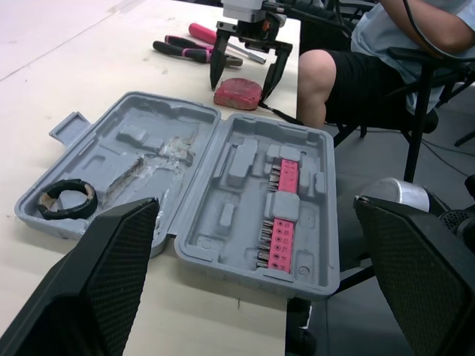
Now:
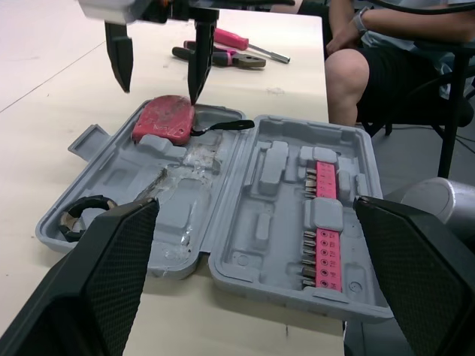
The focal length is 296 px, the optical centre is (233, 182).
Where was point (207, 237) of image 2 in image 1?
[175, 222]
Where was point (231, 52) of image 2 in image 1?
[210, 50]
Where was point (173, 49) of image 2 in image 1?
[154, 43]
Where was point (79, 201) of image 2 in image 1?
[58, 183]
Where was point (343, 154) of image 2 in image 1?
[308, 153]
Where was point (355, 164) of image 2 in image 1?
[317, 163]
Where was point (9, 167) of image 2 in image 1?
out of view
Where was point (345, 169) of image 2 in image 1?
[307, 167]
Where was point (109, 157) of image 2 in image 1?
[89, 144]
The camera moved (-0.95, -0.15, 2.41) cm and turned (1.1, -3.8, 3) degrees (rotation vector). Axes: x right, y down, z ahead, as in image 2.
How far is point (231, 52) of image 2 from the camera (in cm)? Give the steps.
Same point in image 1: (210, 50)
Lens distortion: small
With the camera's turn undone = (210, 50) rotated by (-1.1, 3.8, -3) degrees = (223, 58)
Disparity in x = 223 - 231 = -8 px, too small to triangulate
Depth ≈ 47.1 cm
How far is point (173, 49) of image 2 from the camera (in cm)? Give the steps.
Same point in image 1: (154, 43)
Lens distortion: small
With the camera's turn undone = (154, 43) rotated by (-1.1, 3.8, -3) degrees = (168, 56)
Disparity in y = 56 - 49 = 7 px, too small to triangulate
Depth ≈ 48.3 cm
